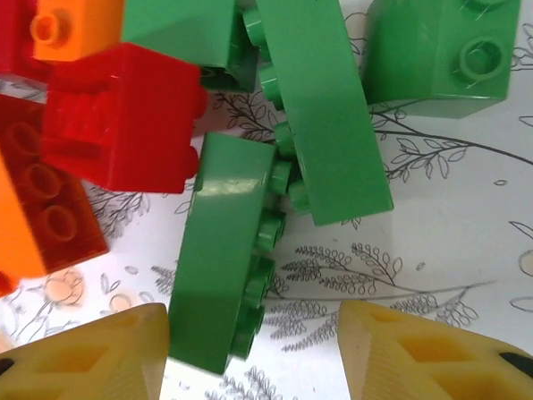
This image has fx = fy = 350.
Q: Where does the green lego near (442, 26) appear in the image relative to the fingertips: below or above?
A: The green lego near (442, 26) appears above the fingertips in the image.
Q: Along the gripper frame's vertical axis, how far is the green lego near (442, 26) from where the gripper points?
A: Shift 7.1 centimeters up.
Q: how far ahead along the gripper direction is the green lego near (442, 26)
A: The green lego near (442, 26) is 1.8 centimeters ahead.
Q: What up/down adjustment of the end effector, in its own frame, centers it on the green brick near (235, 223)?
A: Move 2.5 centimeters up.
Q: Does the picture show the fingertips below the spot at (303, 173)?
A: Yes.
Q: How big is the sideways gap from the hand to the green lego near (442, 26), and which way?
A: Something like 4.3 centimeters right.
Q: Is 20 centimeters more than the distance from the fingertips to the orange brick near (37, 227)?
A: Yes
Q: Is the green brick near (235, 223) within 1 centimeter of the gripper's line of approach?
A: No
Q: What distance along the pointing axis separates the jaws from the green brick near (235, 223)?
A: Approx. 0.8 centimeters.
